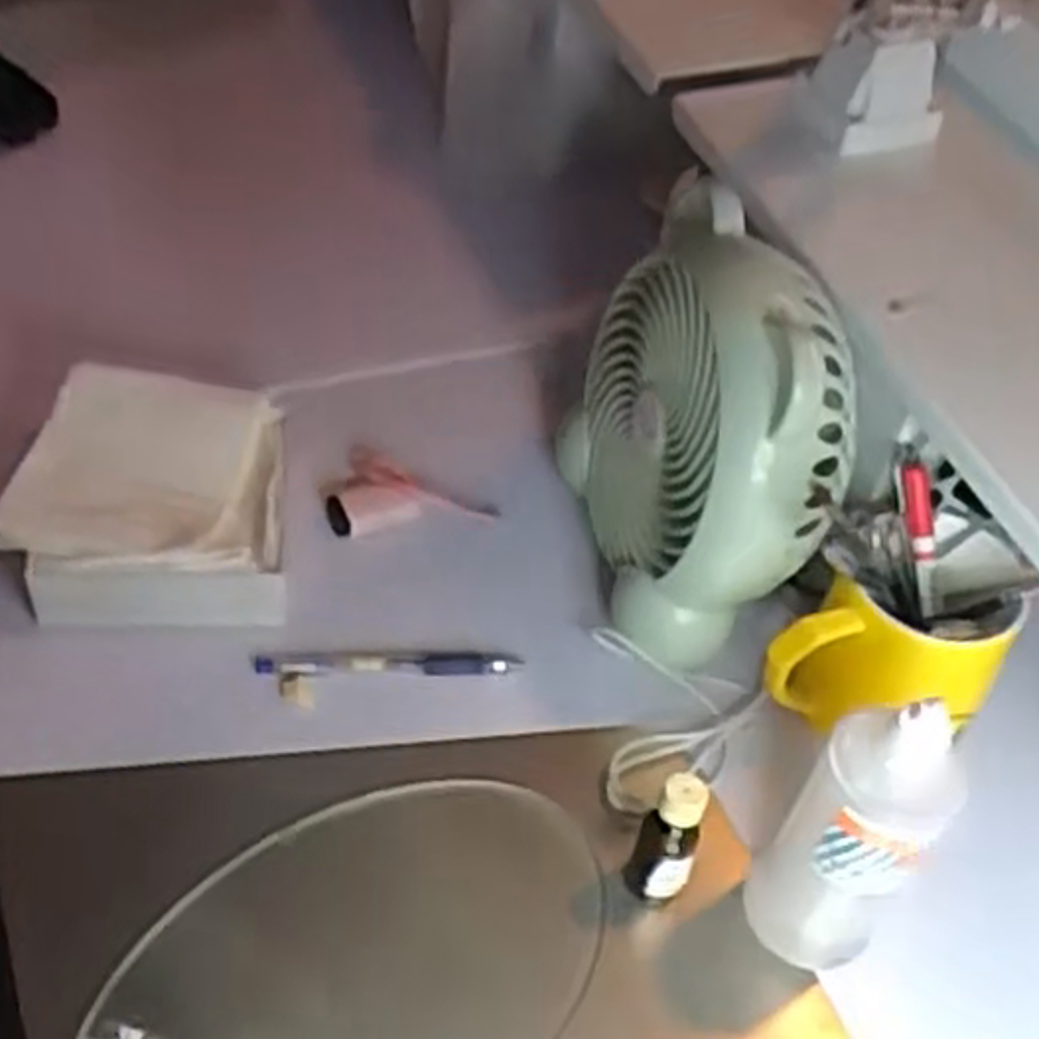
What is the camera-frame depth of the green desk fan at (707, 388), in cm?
68.3
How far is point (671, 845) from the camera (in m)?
0.59
